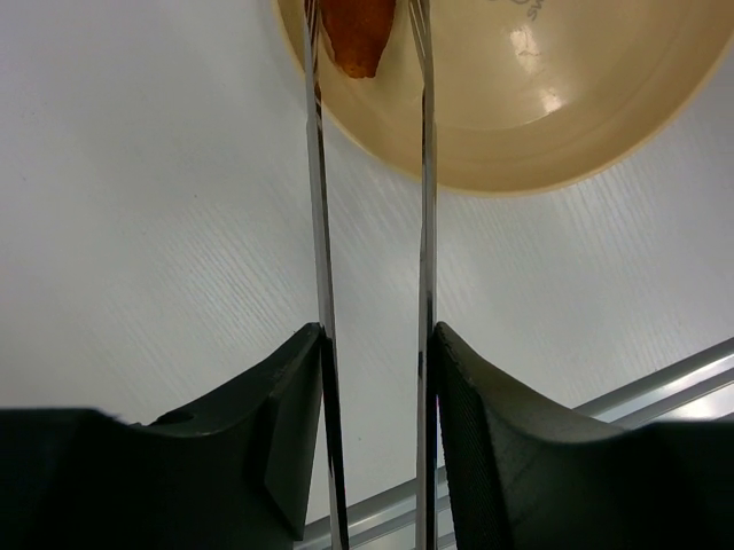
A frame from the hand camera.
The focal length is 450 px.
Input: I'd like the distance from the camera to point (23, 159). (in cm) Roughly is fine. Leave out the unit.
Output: 23
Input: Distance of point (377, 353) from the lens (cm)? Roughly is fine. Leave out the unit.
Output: 26
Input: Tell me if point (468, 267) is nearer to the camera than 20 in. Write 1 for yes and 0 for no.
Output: 1
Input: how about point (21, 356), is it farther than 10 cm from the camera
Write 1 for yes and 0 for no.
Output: 1
